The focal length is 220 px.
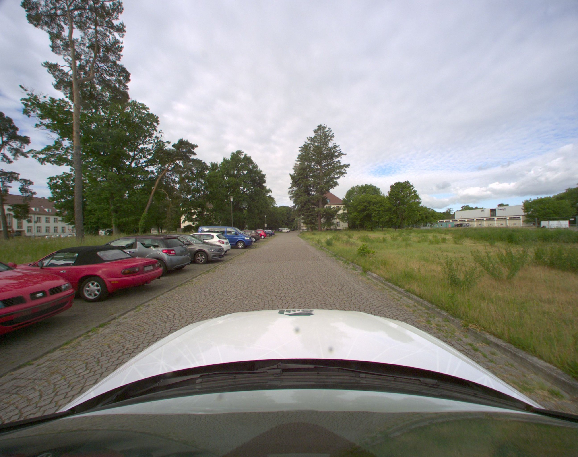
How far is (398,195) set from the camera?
155 ft

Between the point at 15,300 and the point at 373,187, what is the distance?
84346 mm

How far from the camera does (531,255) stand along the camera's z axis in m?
7.25

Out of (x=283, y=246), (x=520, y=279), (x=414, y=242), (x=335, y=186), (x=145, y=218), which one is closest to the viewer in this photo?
(x=520, y=279)

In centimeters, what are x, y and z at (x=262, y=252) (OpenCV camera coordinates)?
(-204, 171, 1460)

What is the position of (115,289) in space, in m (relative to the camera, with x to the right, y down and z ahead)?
(-4.22, 1.45, 5.13)

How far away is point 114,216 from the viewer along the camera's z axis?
125ft

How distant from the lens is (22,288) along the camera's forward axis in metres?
3.33

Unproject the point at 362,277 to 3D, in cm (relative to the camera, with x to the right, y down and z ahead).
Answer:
(223, 158, 690)

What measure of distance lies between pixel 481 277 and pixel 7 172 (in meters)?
62.3

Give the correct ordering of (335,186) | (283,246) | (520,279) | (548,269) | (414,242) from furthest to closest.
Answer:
1. (335,186)
2. (283,246)
3. (414,242)
4. (548,269)
5. (520,279)

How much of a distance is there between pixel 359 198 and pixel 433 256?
2294 inches

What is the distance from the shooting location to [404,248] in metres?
14.0

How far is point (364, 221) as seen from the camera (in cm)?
6507

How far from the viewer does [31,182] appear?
3761 centimetres

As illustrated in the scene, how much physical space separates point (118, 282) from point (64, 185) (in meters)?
72.6

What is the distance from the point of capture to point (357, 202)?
65.3 m

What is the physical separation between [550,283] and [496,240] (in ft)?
35.6

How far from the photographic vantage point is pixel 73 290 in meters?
3.98

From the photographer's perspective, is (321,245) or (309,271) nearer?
(309,271)

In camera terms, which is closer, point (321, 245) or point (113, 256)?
point (113, 256)

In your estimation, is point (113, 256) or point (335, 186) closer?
point (113, 256)

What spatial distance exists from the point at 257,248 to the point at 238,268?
1008cm
